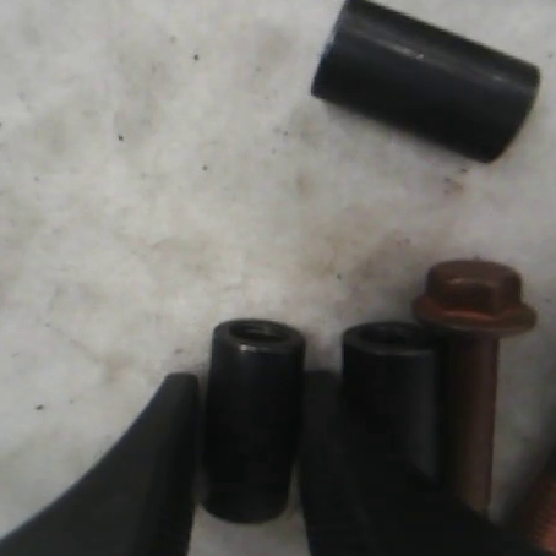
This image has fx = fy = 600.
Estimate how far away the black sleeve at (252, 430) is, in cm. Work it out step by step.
Real size: about 3.7 cm
Opposite edges: (248, 523), (257, 320)
Apparent size = sqrt((257 - 248)^2 + (523 - 320)^2) = 203 px
Distance from the camera = focal length * real size / apparent size = 600 * 3.7 / 203 = 10.9 cm
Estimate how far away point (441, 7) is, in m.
0.11
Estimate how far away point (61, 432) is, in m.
0.13
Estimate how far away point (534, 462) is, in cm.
11.9
